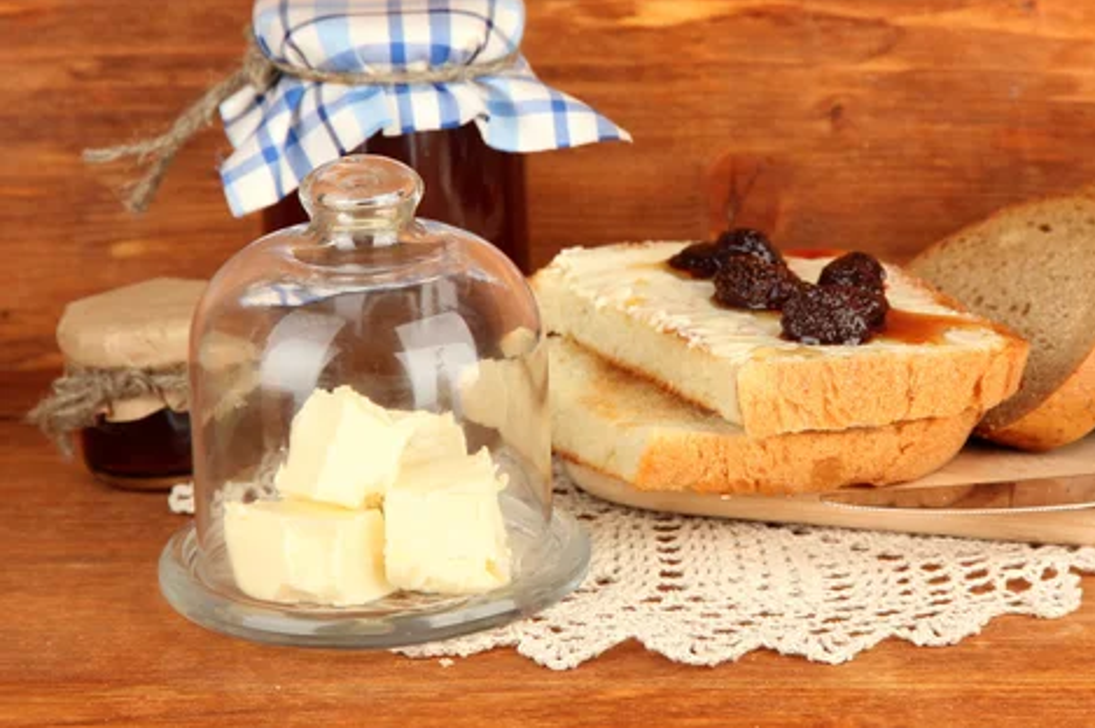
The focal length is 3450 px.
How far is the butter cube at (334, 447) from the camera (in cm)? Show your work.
Edge pixels: (347, 385), (311, 501)
Actual span ≈ 2.9 cm
Span in pixels = √((347 - 311)² + (501 - 385)²) = 121 px
Depth = focal length · actual span / span in pixels = 3450 · 2.9 / 121 = 82.7 cm
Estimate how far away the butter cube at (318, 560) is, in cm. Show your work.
Edge pixels: (226, 546), (384, 555)
Actual span ≈ 3.8 cm
Span in pixels = √((384 - 226)² + (555 - 546)²) = 158 px
Depth = focal length · actual span / span in pixels = 3450 · 3.8 / 158 = 83.0 cm
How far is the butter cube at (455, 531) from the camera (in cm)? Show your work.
Edge pixels: (451, 456), (451, 595)
Actual span ≈ 3.4 cm
Span in pixels = 595 - 456 = 139 px
Depth = focal length · actual span / span in pixels = 3450 · 3.4 / 139 = 84.4 cm
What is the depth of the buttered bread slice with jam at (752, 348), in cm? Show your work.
Edge pixels: (540, 320), (1023, 370)
Actual span ≈ 12.6 cm
Span in pixels = √((1023 - 540)² + (370 - 320)²) = 486 px
Depth = focal length · actual span / span in pixels = 3450 · 12.6 / 486 = 89.4 cm
